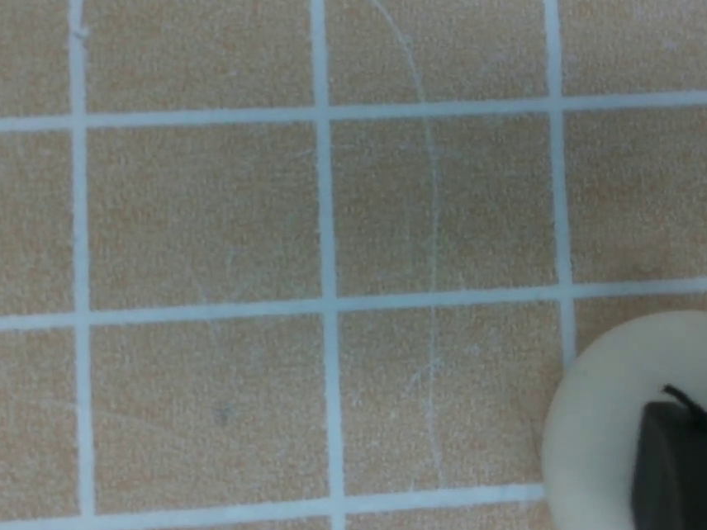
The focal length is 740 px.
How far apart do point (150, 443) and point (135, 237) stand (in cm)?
4.1

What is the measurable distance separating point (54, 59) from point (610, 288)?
0.122 m

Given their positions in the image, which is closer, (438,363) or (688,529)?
(688,529)

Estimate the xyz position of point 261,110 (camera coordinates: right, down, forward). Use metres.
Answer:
(-0.019, -0.032, 0.155)

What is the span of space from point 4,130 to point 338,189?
6.7 centimetres

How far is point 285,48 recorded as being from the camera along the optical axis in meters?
0.156

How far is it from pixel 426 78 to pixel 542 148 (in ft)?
0.092

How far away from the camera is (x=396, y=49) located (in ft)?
0.508

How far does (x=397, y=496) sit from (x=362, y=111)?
78mm

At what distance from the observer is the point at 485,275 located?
0.151m

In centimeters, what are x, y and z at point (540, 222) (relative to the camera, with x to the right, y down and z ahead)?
(3.8, -0.9, 15.1)

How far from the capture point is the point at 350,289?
0.498 ft

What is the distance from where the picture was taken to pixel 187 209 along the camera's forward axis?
155 mm

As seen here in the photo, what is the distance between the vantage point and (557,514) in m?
0.127

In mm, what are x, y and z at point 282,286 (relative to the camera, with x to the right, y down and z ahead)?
(-14, 4, 153)

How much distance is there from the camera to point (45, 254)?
15.5cm

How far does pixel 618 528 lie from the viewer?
0.116 metres

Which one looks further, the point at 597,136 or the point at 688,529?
the point at 597,136

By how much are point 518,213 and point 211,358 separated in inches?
2.70

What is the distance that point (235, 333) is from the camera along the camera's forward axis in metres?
0.153
